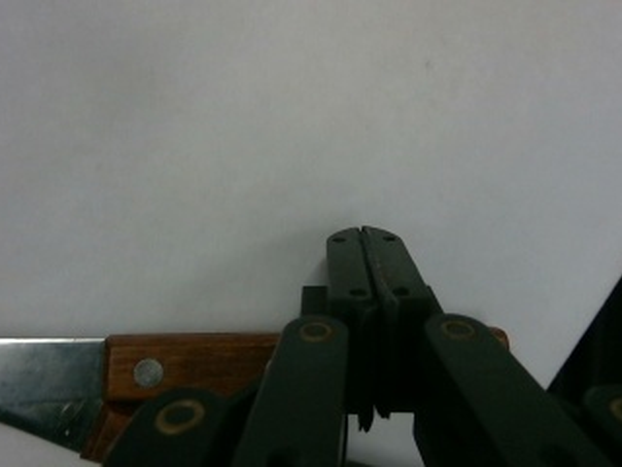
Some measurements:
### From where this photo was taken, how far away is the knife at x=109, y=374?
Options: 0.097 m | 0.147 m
0.097 m

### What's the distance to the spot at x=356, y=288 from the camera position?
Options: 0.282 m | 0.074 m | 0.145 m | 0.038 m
0.074 m

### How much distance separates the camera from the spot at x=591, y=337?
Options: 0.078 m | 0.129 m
0.129 m

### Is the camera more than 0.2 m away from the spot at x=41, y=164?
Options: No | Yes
No

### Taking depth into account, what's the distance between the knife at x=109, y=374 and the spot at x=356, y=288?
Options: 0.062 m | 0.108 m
0.062 m

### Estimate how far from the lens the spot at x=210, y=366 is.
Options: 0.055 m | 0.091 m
0.091 m

